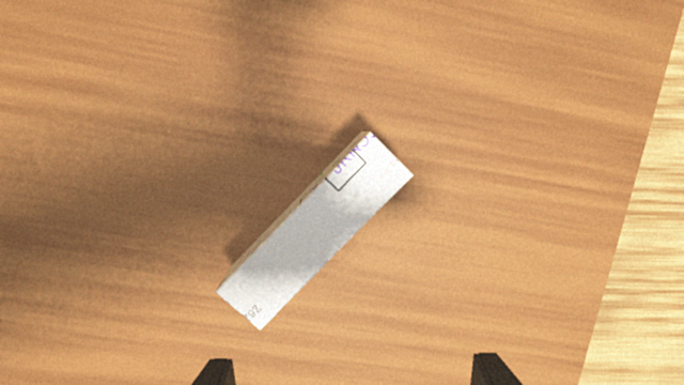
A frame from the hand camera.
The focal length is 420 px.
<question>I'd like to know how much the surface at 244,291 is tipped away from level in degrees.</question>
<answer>0 deg</answer>
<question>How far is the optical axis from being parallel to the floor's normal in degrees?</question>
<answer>9 deg</answer>
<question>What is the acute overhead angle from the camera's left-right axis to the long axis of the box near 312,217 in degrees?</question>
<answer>46 deg</answer>
